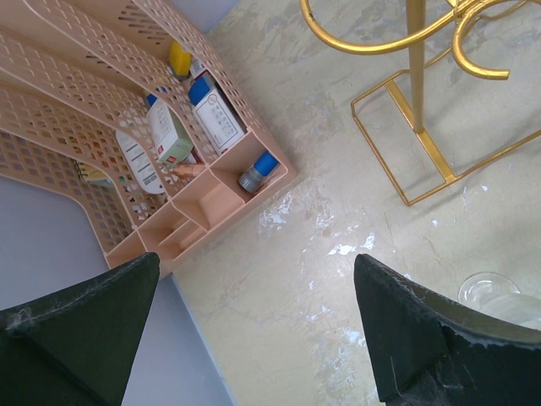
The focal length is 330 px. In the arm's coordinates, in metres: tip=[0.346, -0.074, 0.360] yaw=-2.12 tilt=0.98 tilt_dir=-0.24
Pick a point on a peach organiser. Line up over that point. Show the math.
Peach organiser: pixel (203, 201)
Spot straight below the gripper: (367, 242)
Error right in the picture ≈ -0.255 m
Error up in the picture ≈ 0.063 m
Picture right, in the arm's axes = (cos(yaw), sin(yaw)) = (cos(-2.12), sin(-2.12)) = (-0.522, -0.853)
Picture up, in the arm's axes = (-sin(yaw), cos(yaw)) = (0.853, -0.522)
Move = error right × picture right + error up × picture up = -0.255 × (-0.522, -0.853) + 0.063 × (0.853, -0.522) = (0.187, 0.185) m
Goal = tip + move = (0.346, -0.074) + (0.187, 0.185) = (0.533, 0.111) m
Length of the move = √(0.187² + 0.185²) = 0.263 m
Lined up before the move (within 0.02 m)? 0.263 ≥ 0.02, so no
